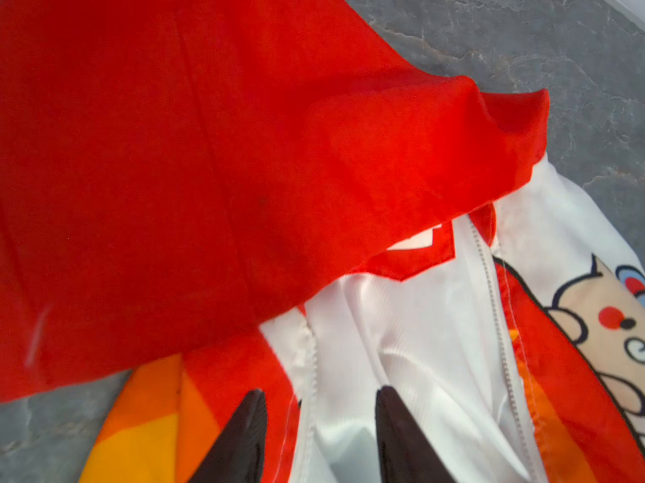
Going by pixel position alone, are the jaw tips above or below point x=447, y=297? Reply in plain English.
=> In the photo, the jaw tips are below point x=447, y=297.
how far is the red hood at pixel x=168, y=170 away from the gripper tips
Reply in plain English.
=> Close to 0.122m.
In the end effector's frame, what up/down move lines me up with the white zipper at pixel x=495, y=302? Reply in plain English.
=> Shift 0.032m down.
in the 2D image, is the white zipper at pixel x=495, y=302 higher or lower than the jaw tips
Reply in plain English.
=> In the 2D image, the white zipper at pixel x=495, y=302 appears higher than the jaw tips.
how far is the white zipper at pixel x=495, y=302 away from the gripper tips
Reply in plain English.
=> Close to 0.159m.
